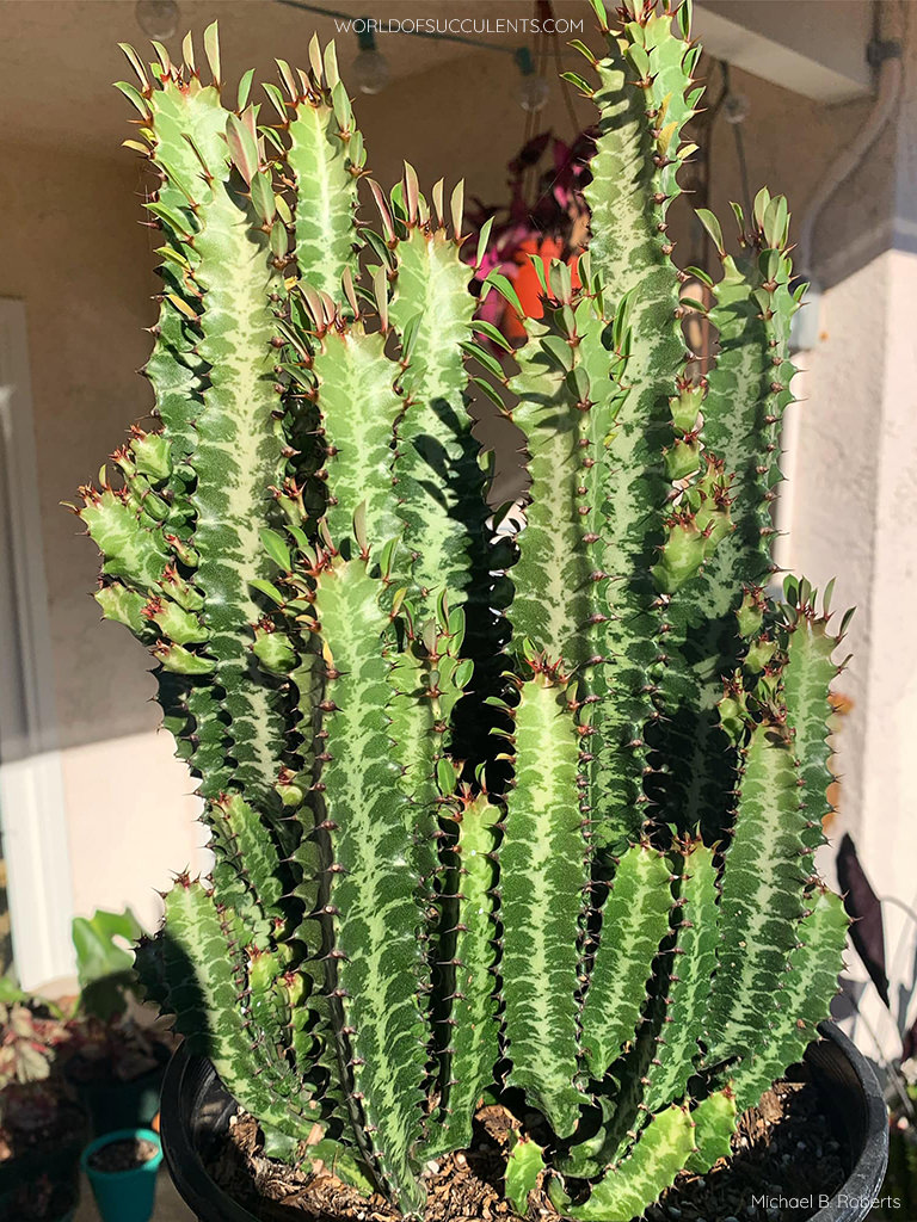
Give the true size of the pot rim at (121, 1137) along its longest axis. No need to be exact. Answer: 0.1 meters
